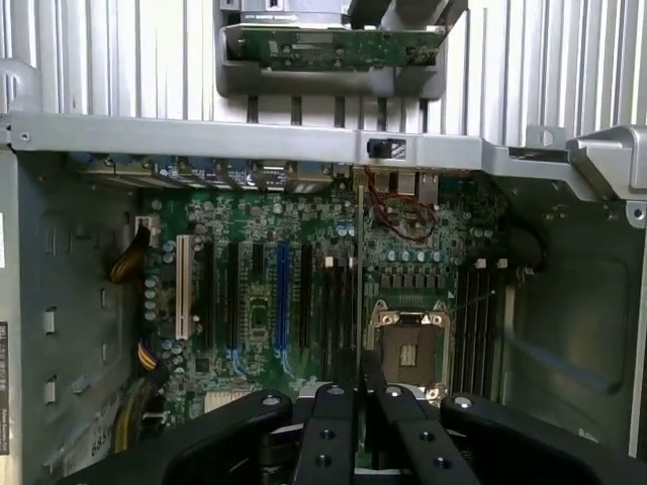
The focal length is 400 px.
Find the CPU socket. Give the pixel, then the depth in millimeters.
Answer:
(409, 349), 364 millimeters

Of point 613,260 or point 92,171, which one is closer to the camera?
point 92,171

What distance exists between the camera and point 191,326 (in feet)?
1.110

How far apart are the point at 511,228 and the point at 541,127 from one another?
0.151m

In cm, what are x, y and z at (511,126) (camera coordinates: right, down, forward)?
(18.2, -11.7, 38.3)

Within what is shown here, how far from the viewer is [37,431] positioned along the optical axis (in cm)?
20.5

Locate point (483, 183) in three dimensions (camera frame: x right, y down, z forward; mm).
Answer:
(147, -58, 363)

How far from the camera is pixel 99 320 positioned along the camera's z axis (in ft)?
0.898

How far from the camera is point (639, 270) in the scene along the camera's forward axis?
0.761 ft

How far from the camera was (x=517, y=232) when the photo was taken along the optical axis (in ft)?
1.154

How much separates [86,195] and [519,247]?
33.9cm

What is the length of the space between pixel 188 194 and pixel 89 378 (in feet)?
0.512

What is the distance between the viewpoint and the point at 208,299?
33.6cm

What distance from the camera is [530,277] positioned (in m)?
0.341

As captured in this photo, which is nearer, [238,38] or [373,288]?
[238,38]

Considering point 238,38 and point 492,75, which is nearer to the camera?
point 238,38

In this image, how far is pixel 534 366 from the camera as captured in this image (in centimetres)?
33.3

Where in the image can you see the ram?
[360, 262]

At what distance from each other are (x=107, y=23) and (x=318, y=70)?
18.3cm
